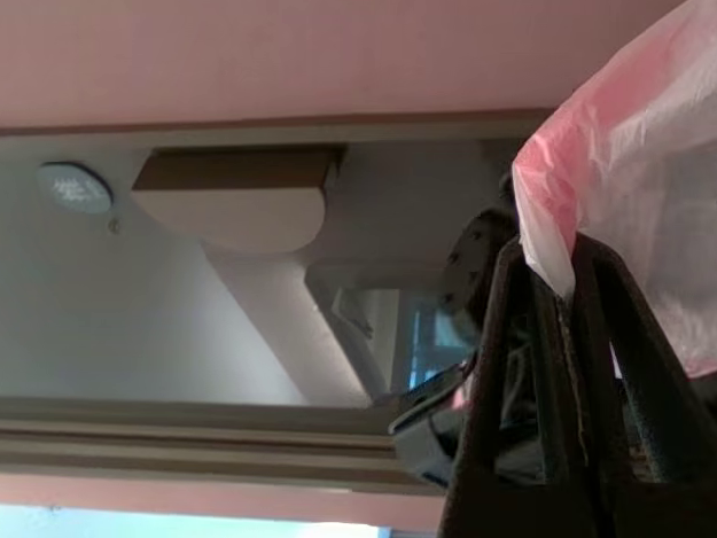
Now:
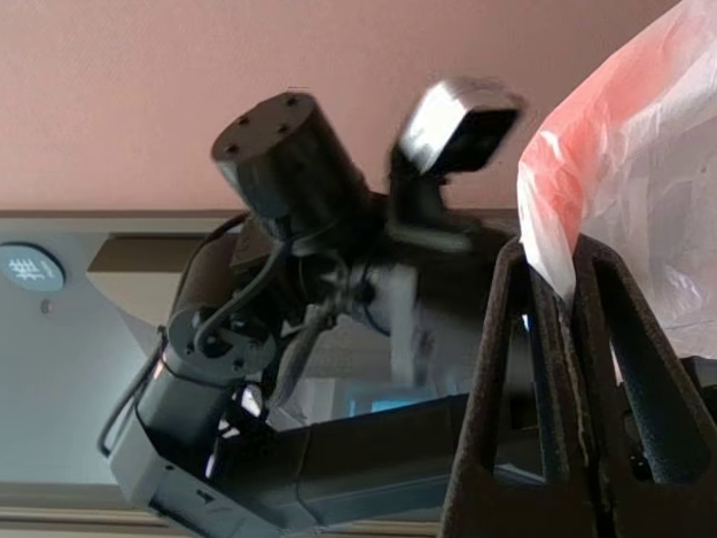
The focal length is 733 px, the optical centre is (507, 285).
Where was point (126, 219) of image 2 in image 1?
[165, 133]
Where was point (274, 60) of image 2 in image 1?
out of view
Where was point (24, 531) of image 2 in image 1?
[105, 447]
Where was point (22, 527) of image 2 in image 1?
[102, 443]
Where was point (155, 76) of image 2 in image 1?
out of view
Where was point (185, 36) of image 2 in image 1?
out of view
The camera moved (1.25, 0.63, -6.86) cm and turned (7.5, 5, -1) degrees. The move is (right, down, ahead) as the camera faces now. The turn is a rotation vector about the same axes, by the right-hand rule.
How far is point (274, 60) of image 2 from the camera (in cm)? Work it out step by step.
In image 1: out of view, so can't triangulate
Depth by eye: about 49.9 cm
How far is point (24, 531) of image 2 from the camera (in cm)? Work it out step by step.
In image 1: (105, 447)
Lens distortion: too large to triangulate
Depth by eye: about 102.5 cm
